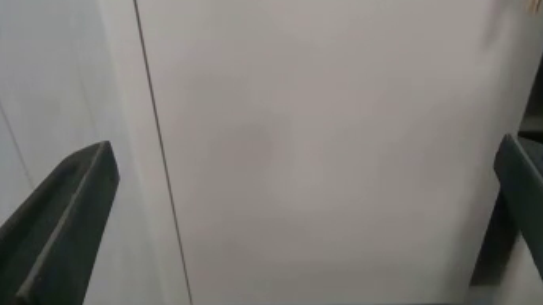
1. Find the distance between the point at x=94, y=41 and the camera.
42.7 cm
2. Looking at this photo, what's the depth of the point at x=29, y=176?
30.9 cm
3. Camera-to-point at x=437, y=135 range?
56.0 cm
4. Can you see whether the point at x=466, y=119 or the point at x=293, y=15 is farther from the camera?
the point at x=466, y=119
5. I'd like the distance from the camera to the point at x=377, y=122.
54.7 cm
